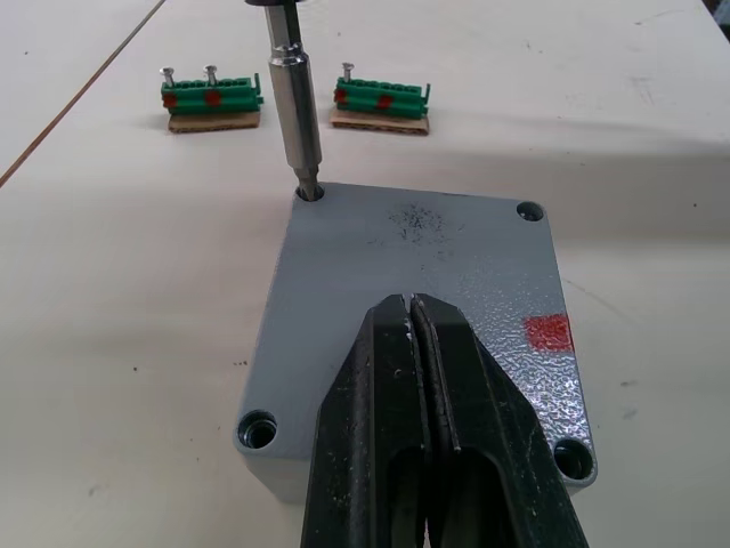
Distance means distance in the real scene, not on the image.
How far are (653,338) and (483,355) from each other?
0.419 feet

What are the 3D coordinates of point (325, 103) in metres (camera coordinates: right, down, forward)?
(-0.022, -0.092, 0.244)

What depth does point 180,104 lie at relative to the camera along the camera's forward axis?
0.218 m

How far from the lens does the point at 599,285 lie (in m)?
0.181

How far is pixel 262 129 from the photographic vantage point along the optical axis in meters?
0.227

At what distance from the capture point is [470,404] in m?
0.064

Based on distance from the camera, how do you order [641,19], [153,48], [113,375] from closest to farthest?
[113,375], [153,48], [641,19]

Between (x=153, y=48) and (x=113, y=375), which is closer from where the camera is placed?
(x=113, y=375)

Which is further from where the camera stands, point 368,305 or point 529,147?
point 529,147

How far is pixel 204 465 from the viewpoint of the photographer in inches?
5.18

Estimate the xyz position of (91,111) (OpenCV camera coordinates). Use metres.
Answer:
(-0.140, -0.082, 0.227)

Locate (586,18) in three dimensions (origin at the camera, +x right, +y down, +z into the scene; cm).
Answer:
(16.3, -18.8, 33.0)

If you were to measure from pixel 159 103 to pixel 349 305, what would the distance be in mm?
190

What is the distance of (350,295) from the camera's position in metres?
0.111

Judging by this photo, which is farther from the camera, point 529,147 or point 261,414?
point 529,147

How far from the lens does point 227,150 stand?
216 millimetres

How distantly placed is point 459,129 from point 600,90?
0.346ft

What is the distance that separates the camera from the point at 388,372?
0.070 metres

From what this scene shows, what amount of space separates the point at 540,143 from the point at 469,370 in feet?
0.657

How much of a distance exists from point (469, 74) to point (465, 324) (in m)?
0.230

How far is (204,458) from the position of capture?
0.133m

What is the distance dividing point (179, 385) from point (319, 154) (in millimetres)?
87

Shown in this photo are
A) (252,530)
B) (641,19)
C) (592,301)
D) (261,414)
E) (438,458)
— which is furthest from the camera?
(641,19)
